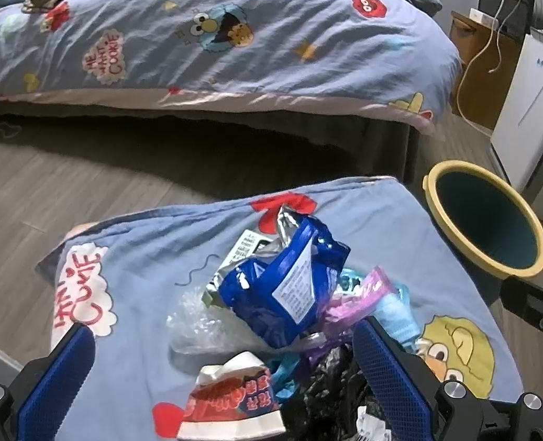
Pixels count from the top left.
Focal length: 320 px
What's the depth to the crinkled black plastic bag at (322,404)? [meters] 0.220
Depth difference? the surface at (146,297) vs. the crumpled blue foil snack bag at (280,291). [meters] 0.078
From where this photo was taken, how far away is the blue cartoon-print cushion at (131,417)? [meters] 0.233
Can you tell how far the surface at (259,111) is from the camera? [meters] 0.721
